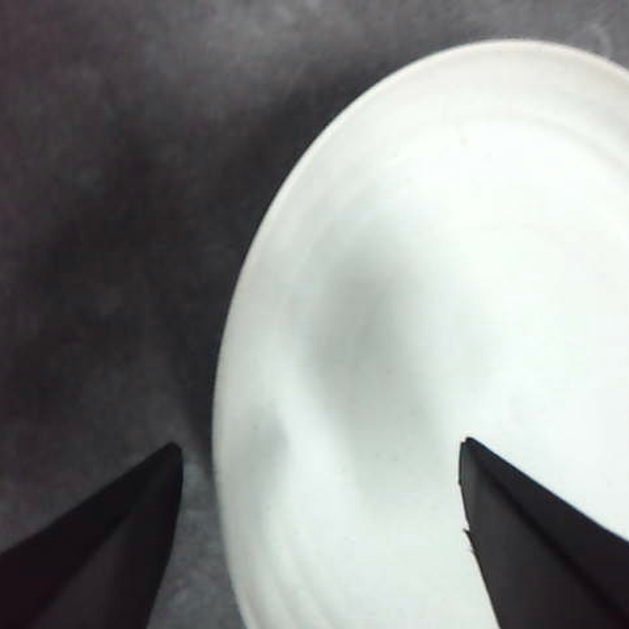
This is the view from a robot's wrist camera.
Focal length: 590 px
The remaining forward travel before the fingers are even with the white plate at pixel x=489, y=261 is 8 cm.
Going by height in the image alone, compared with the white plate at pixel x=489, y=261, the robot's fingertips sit lower.
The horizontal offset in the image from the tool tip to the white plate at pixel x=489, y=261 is 5 cm right.
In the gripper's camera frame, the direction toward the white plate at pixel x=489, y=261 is up.
